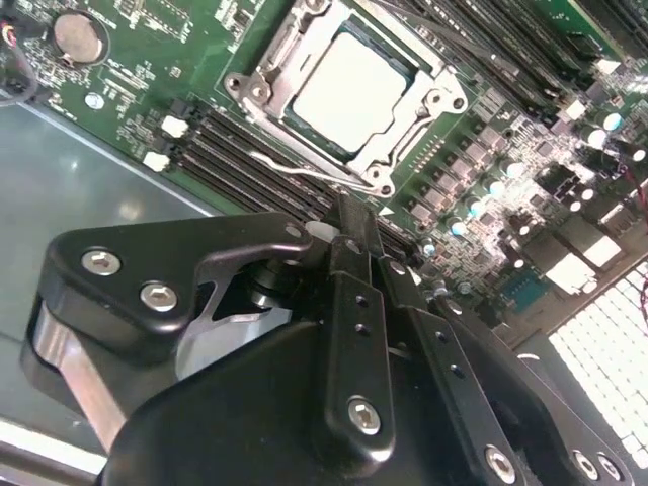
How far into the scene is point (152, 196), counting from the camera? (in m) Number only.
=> 0.207
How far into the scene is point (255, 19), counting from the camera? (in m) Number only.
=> 0.182
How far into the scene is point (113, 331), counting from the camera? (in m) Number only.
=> 0.066
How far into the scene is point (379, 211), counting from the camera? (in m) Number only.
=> 0.228
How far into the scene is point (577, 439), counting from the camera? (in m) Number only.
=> 0.083
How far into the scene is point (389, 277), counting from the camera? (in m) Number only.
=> 0.118
